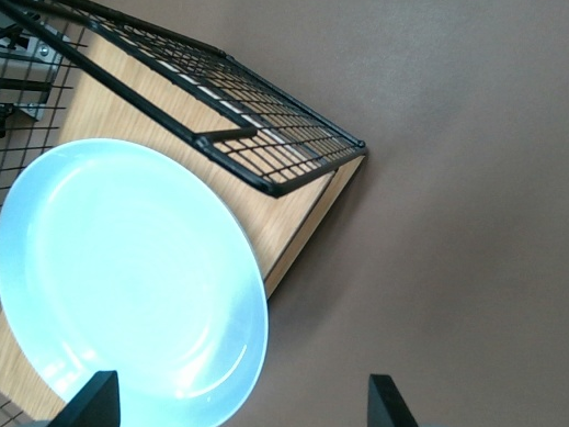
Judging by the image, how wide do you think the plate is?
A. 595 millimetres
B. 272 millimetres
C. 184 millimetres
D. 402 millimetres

C

